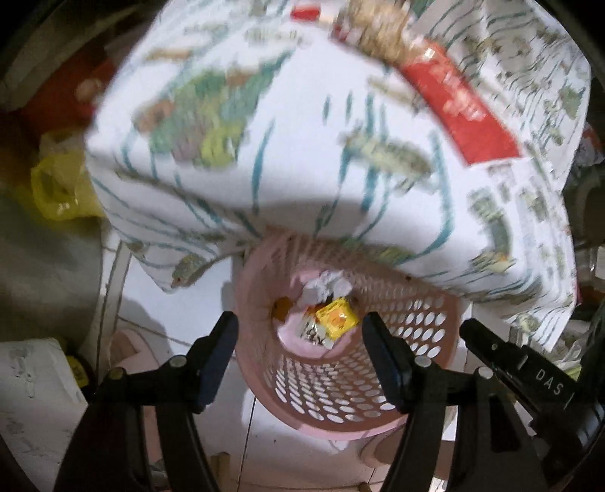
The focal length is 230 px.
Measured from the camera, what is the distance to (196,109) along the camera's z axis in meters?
0.084

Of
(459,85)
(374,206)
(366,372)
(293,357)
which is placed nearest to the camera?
(374,206)

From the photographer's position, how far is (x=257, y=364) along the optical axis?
188 mm

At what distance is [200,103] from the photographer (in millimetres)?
85

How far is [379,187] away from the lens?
0.296ft

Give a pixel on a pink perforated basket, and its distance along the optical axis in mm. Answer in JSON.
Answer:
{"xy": [435, 318], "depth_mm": 247}

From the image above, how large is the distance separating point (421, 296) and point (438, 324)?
49mm

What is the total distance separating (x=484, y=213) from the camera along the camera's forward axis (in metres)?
0.105

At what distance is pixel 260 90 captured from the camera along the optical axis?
9.3 centimetres

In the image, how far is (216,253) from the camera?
27.6 centimetres

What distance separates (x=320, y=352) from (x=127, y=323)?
368 mm

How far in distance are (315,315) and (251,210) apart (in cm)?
30.8

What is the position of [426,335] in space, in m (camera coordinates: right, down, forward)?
(0.160, 0.103, 0.252)

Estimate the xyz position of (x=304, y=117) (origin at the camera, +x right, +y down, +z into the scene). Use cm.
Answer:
(0.2, -6.3, 9.3)

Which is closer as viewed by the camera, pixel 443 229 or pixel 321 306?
pixel 443 229

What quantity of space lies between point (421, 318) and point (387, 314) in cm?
7.5

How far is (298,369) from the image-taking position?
1.049 feet

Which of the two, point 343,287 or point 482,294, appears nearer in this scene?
point 482,294

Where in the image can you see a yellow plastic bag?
[61, 186]

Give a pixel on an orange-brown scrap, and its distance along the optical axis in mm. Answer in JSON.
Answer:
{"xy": [282, 305], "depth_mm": 388}

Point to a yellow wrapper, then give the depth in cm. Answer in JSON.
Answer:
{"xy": [337, 320], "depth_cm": 38.0}
